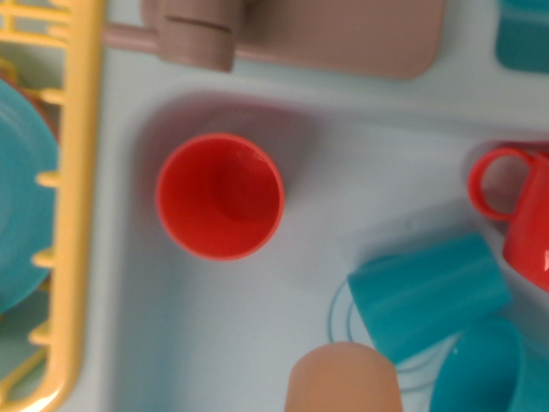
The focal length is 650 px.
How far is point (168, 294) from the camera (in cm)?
25.3
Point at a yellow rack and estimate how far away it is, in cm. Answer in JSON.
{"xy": [74, 195], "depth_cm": 19.6}
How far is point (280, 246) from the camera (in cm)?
26.5
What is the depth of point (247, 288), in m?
0.268
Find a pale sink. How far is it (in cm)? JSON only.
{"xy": [213, 387], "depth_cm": 27.3}
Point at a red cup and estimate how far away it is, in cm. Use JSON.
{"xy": [220, 197], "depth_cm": 26.0}
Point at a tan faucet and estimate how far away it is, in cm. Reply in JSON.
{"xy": [208, 18], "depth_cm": 14.6}
